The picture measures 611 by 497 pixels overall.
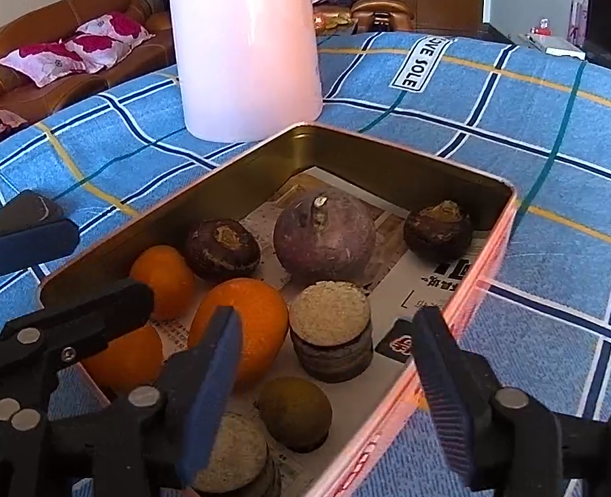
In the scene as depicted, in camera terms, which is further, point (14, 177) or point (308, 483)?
point (14, 177)

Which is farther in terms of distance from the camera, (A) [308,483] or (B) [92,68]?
(B) [92,68]

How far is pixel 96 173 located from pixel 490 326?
33.1cm

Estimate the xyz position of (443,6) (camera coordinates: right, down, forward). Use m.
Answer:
(1.409, -2.459, 3.593)

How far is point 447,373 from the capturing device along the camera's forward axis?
0.283 ft

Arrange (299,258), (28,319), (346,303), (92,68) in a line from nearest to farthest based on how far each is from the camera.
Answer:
(28,319) → (346,303) → (299,258) → (92,68)

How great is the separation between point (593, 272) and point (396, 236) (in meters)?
0.122

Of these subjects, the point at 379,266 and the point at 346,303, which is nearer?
the point at 346,303

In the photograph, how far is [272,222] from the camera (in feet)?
0.852

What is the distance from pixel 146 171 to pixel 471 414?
1.020 feet

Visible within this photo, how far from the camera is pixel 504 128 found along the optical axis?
31.7 cm

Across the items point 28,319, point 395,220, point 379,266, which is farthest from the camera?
point 395,220

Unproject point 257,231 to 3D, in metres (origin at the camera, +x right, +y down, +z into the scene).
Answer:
(-0.029, -0.010, 0.254)

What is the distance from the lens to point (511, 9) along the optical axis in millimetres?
2895

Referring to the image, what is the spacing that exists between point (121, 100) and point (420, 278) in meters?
0.355

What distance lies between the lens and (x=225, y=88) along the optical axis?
330mm

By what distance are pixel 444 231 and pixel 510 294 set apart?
49 millimetres

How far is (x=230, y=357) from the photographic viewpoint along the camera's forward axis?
10.1 centimetres

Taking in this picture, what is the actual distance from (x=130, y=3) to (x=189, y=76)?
11.111ft

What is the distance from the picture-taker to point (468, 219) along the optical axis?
8.44 inches

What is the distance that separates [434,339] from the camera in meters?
0.098

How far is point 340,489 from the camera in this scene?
0.383 ft

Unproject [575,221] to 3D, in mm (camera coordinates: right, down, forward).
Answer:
(177, -14, 234)
